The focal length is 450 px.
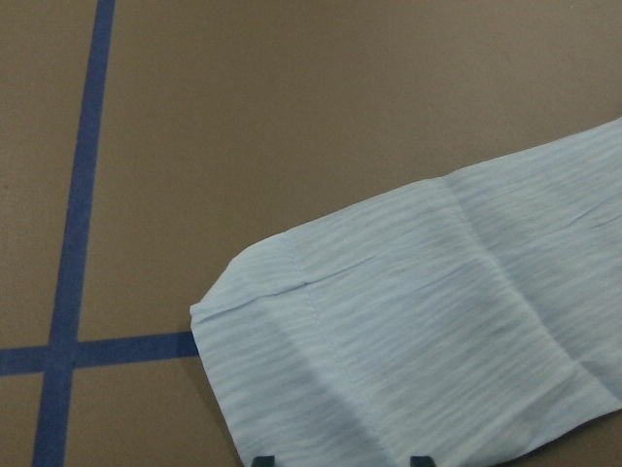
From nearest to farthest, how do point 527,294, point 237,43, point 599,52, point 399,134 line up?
point 527,294
point 399,134
point 237,43
point 599,52

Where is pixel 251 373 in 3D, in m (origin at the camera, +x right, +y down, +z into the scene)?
(-0.022, 0.051, 0.169)

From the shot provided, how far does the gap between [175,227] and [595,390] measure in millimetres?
187

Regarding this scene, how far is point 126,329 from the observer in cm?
17.3

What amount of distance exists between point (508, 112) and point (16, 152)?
0.257 m

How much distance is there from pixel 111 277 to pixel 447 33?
0.249m

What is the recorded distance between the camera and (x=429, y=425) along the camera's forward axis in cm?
16.7

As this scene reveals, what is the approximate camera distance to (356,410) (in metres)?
0.166

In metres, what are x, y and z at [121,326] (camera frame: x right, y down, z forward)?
(-0.073, 0.035, 0.173)

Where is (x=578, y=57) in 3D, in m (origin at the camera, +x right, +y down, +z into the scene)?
(0.175, -0.117, 0.295)

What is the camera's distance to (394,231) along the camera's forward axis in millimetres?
209

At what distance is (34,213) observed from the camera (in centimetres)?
19.2

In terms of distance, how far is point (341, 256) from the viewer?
199 millimetres

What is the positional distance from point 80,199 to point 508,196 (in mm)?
202

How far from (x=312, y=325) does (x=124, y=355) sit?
2.80 inches

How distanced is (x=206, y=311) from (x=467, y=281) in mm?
113

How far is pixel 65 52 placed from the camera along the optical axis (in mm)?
241

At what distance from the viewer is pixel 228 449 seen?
0.513 feet

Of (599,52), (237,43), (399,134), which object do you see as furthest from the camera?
(599,52)

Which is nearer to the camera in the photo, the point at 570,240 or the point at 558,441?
the point at 558,441

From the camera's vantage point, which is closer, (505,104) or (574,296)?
(574,296)

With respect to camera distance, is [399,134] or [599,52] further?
[599,52]

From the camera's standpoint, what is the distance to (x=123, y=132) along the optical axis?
8.63 inches
